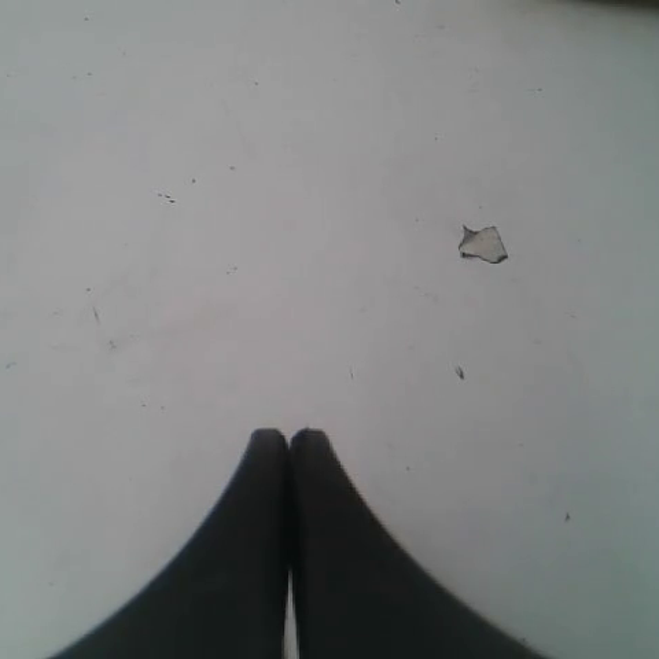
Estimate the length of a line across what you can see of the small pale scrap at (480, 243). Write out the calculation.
Real size ~ 1.9 cm
Endpoints: (459, 243), (503, 245)
Size in the image = sqrt((503 - 459)**2 + (245 - 243)**2) = 44 px
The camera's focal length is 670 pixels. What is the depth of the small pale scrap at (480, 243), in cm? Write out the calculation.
Distance from the camera = focal length * real size / size in the image = 670 * 1.9 / 44 = 28.9 cm
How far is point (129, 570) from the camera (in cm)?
20.6
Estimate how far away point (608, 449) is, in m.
0.24
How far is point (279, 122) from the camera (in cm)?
33.9
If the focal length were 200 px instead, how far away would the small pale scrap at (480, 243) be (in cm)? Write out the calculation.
Distance from the camera = focal length * real size / size in the image = 200 * 1.9 / 44 = 8.6 cm
